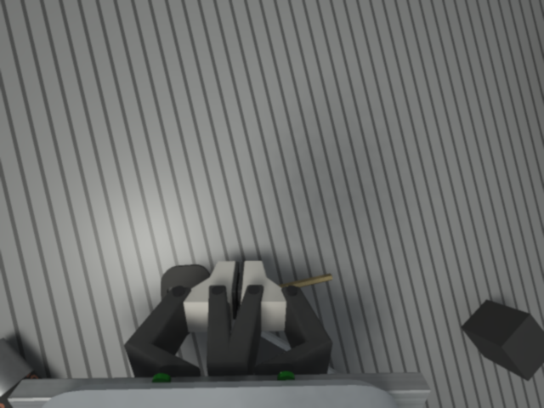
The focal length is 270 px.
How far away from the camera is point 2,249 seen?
0.418 ft

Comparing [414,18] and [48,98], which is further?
[414,18]

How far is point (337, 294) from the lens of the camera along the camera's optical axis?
6.04 inches

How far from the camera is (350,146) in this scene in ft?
0.520

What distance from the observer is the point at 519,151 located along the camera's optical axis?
7.02 inches

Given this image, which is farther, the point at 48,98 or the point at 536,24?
the point at 536,24

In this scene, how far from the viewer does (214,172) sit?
0.145m

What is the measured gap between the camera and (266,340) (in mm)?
138

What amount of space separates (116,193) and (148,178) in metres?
0.017

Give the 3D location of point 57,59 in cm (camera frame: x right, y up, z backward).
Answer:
(-10.8, 7.2, -13.5)

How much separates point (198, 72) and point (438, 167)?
153mm

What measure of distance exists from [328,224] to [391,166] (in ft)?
0.176

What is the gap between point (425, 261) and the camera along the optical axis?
0.163m

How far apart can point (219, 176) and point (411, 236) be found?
0.392 ft

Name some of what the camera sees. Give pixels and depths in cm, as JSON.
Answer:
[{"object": "block", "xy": [507, 337], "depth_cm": 14.2}]

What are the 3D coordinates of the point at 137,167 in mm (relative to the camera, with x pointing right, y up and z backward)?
(-70, 19, -139)

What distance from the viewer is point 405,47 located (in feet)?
0.550

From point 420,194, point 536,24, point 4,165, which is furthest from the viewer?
point 536,24
